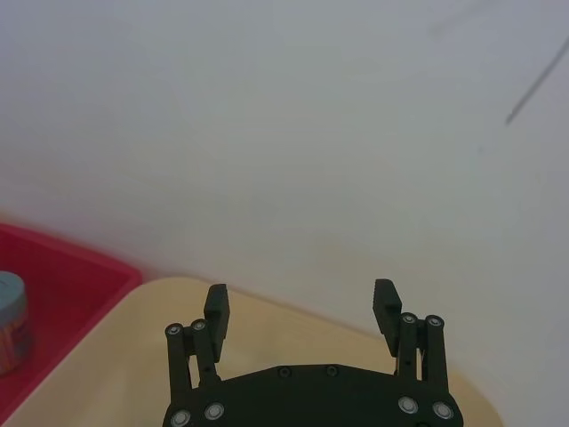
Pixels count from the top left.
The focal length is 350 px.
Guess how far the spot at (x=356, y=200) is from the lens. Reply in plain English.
In this image, the depth of the spot at (x=356, y=200) is roughly 276 mm.

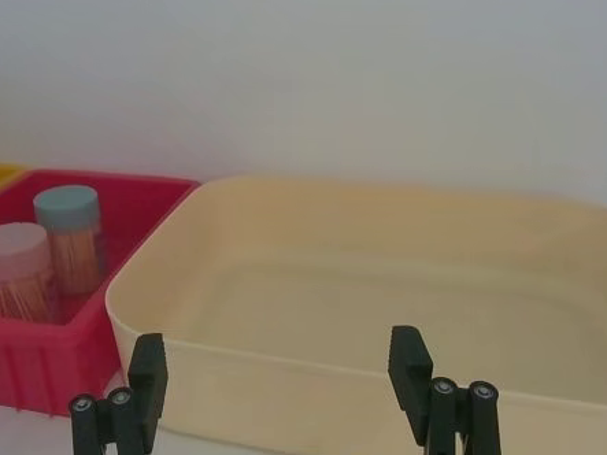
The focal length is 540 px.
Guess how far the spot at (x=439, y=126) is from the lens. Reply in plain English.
In this image, the depth of the spot at (x=439, y=126) is roughly 466 mm.

